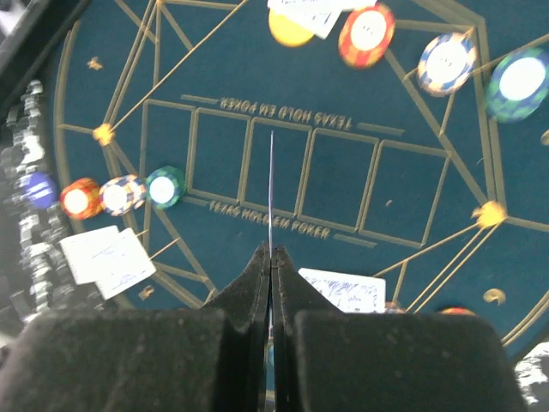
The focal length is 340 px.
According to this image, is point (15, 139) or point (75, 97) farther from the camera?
point (15, 139)

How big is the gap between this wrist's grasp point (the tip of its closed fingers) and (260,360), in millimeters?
97

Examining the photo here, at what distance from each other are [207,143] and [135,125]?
3.53 inches

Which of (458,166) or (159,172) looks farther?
(159,172)

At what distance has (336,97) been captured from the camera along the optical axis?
309 millimetres

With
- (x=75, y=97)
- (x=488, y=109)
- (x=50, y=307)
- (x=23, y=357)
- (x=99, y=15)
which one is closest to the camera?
(x=23, y=357)

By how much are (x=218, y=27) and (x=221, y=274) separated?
0.852ft

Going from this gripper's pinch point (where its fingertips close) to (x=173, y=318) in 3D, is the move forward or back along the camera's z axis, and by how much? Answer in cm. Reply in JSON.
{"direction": "back", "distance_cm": 11.6}

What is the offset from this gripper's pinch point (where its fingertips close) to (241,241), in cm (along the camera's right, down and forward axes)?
(-3.5, 1.6, 22.1)

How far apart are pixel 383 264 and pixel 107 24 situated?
384 millimetres

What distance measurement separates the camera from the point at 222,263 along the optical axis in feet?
1.259

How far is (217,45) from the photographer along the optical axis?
0.330 m

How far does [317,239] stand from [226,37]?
218 mm

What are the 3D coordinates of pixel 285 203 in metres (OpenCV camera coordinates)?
(0.011, -0.006, 0.346)

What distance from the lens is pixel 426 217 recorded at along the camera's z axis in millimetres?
310

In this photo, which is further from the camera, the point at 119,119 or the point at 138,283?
the point at 138,283

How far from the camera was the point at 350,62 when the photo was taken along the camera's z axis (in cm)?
28.7

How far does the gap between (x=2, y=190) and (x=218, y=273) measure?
337mm

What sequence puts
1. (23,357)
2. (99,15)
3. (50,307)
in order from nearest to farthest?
(23,357), (99,15), (50,307)

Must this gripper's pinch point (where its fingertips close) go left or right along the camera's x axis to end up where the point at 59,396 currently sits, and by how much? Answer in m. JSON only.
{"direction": "left", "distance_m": 0.017}

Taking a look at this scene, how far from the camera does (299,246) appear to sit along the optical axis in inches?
13.89

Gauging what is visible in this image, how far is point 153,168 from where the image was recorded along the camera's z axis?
0.381 meters

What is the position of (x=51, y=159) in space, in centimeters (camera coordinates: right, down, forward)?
(-28.3, -6.4, 42.2)

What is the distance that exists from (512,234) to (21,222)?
1.937ft

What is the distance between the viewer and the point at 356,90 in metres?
0.303

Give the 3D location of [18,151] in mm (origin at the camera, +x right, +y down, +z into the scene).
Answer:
(-337, -76, 437)

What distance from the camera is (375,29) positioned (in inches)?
10.64
